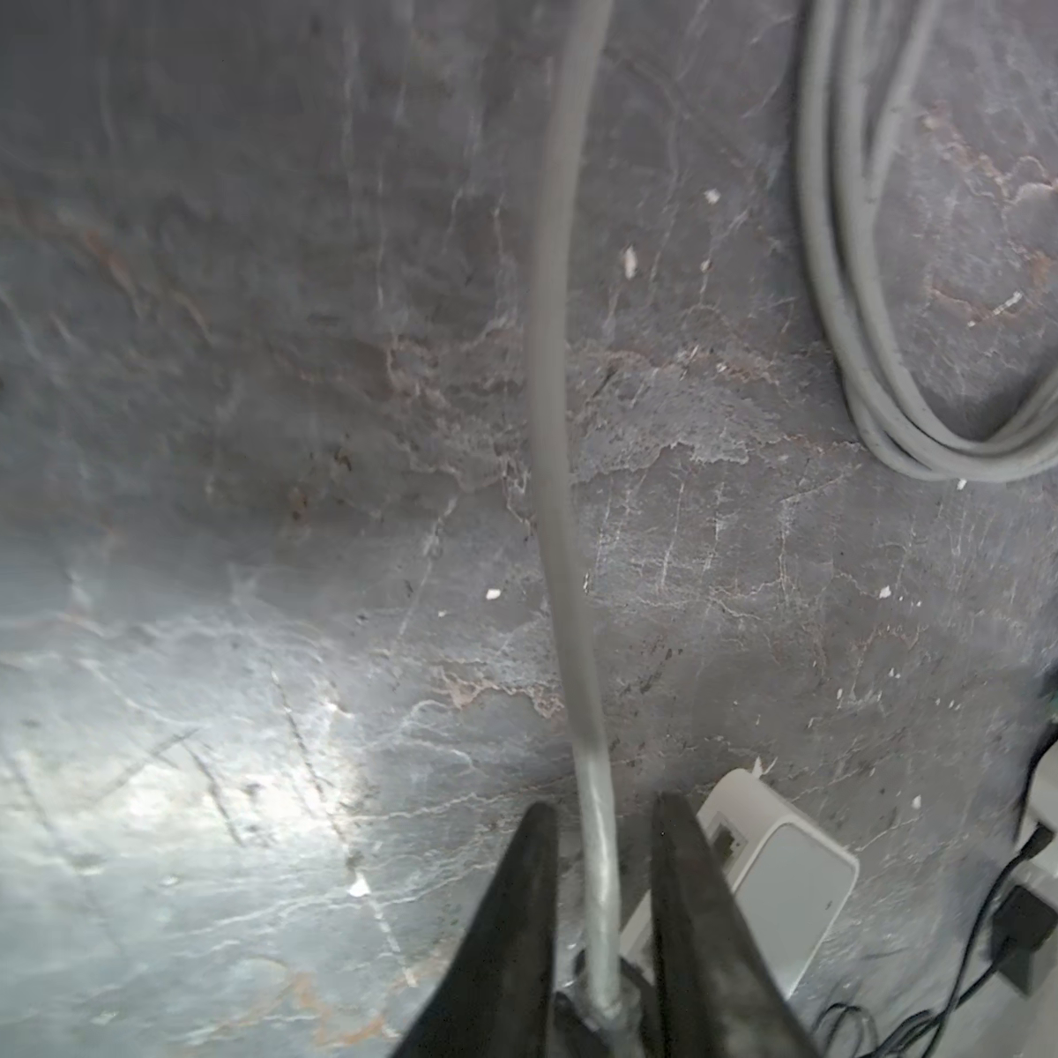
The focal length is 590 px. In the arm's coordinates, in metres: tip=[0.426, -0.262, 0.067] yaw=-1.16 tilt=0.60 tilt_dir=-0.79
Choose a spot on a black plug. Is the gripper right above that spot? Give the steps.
Black plug: pixel (1027, 920)
Going straight down, the gripper lands at: (477, 685)
Error right in the picture ≈ 0.338 m
Error up in the picture ≈ -0.254 m
Picture right, in the arm's axes = (cos(yaw), sin(yaw)) = (cos(-1.16), sin(-1.16)) = (0.399, -0.917)
Picture up, in the arm's axes = (-sin(yaw), cos(yaw)) = (0.917, 0.399)
Move = error right · picture right + error up · picture up = 0.338 · (0.399, -0.917) + (-0.254) · (0.917, 0.399) = (-0.098, -0.411) m
New position = tip + move = (0.426, -0.262) + (-0.098, -0.411) = (0.328, -0.673) m
Length of the move = √((-0.098)² + (-0.411)²) = 0.423 m
Lined up (within 0.02 m)? 0.423 ≥ 0.02, so no
